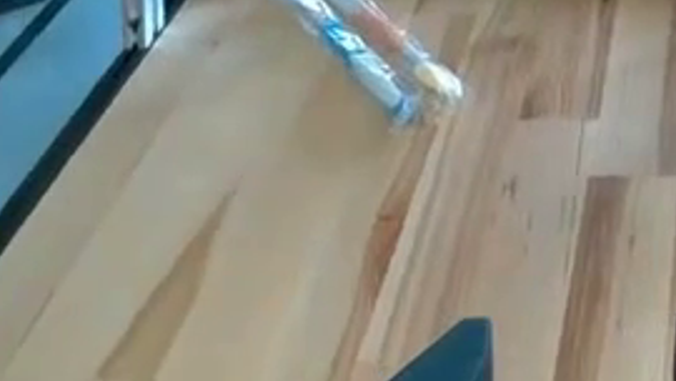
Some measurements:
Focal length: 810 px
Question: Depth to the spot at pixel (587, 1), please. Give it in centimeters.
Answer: 47.9 centimeters

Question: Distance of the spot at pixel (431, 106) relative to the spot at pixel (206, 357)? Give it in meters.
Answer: 0.178 meters

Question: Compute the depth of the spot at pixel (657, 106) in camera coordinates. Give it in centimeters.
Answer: 39.9 centimeters

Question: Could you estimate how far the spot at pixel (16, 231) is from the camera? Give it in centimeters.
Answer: 49.5 centimeters

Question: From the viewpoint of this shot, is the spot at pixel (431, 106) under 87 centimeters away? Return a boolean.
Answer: True

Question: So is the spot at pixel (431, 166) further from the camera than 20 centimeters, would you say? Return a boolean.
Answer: True

